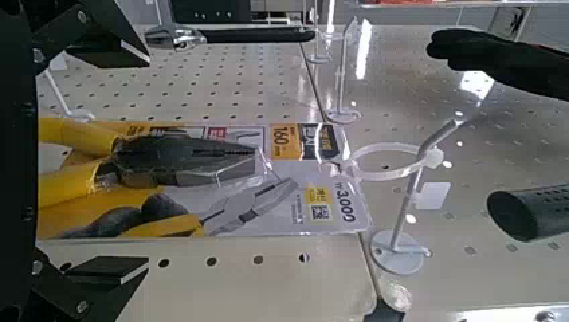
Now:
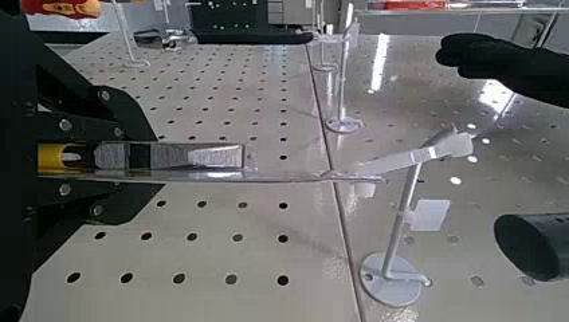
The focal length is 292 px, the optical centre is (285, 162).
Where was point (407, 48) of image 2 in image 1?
[395, 39]
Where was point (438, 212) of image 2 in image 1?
[440, 193]
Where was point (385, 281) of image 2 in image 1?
[393, 253]
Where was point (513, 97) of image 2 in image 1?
[495, 85]
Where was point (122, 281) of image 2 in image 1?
[160, 265]
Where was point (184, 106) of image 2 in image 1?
[188, 102]
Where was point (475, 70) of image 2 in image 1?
[463, 63]
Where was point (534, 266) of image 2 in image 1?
[520, 231]
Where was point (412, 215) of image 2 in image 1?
[418, 196]
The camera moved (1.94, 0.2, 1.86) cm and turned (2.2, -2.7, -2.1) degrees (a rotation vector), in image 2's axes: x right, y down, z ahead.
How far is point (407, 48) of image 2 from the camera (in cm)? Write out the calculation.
In image 1: (395, 39)
Lens distortion: small
With the camera's turn undone = (395, 39) rotated by (-2.2, 2.7, 2.1) degrees = (413, 54)
Disparity in x = 413 − 407 = 6 px, too small to triangulate
Depth by eye ≈ 52.0 cm
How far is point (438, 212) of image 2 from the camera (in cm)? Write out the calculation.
In image 1: (440, 193)
Lens distortion: small
With the camera's turn undone = (440, 193) rotated by (-2.2, 2.7, 2.1) degrees = (457, 211)
Disparity in x = 457 − 438 = 19 px
Pixels from centre = 457 − 285 = 172 px
Depth = (focal length × move right − pixels from centre × move ahead) / disparity = (292 × 1.94 − 172 × 1.86) / 19 = (566.48 − 319.92) / 19 = 246.56 / 19 = 13.0 cm
